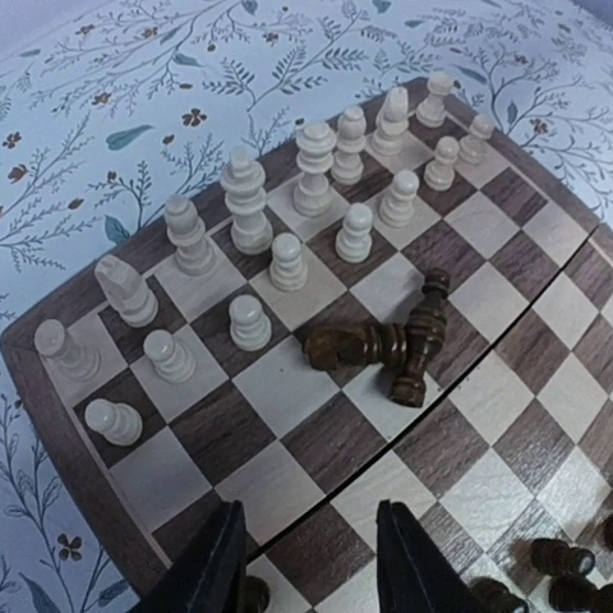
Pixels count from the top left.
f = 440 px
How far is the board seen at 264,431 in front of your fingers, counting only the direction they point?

Around 5.9 cm

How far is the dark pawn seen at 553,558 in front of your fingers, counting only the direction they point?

Around 1.1 cm

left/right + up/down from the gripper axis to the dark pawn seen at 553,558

Right 9.2 cm / down 5.7 cm

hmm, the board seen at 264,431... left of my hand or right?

Left

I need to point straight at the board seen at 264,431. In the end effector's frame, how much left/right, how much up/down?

Left 1.8 cm / down 2.5 cm

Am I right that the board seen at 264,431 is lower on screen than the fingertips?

No

